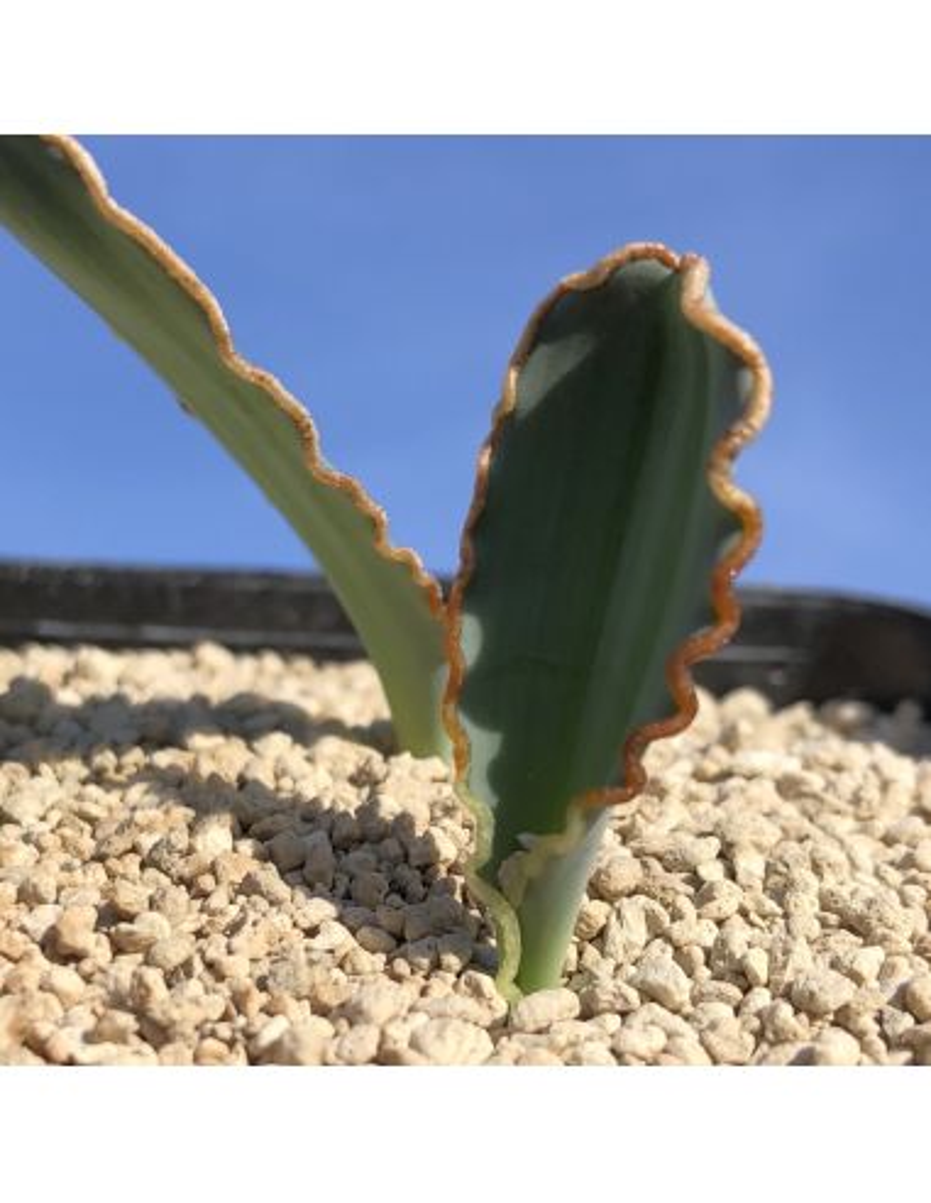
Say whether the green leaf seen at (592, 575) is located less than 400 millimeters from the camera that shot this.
yep
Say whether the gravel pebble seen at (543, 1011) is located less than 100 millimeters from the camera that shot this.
nope
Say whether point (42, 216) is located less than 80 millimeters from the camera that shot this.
nope
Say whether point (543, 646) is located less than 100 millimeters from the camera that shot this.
nope
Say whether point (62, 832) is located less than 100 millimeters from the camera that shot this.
nope
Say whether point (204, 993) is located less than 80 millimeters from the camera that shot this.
nope
